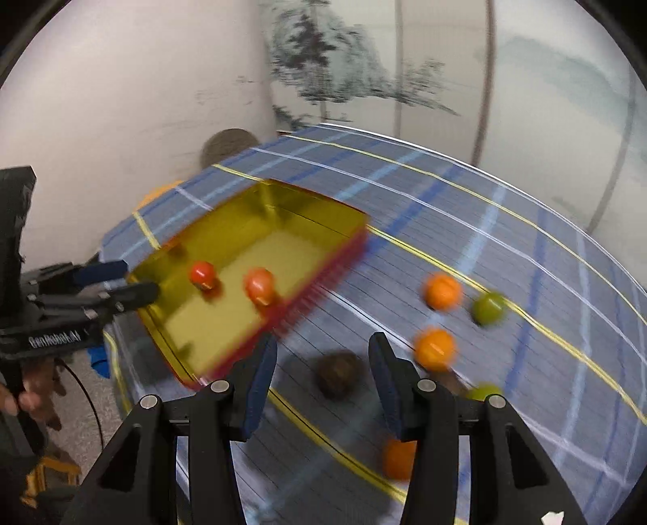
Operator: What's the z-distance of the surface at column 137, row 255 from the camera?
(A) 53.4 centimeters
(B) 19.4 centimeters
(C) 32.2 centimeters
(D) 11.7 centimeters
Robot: C
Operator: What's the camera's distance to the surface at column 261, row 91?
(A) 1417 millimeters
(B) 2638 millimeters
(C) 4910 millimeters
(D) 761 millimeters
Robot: A
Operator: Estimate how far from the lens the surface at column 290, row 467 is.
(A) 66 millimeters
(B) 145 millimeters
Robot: B
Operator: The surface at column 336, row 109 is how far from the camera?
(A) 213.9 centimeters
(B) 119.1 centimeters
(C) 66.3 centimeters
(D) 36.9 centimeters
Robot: B
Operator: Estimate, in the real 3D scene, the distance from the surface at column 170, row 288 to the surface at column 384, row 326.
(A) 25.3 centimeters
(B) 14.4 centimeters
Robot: A
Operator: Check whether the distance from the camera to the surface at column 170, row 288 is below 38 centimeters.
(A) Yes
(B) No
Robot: A
